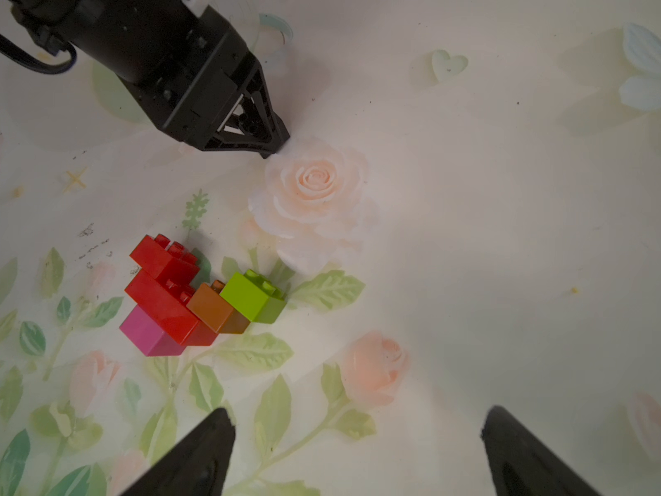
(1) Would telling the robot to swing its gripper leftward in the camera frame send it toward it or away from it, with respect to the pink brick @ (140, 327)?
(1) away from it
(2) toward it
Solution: (2) toward it
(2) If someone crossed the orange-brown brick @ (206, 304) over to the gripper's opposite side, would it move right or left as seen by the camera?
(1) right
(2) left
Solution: (1) right
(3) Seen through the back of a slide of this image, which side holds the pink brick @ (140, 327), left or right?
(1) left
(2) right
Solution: (2) right
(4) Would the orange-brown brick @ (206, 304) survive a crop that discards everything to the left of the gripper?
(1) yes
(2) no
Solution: (2) no
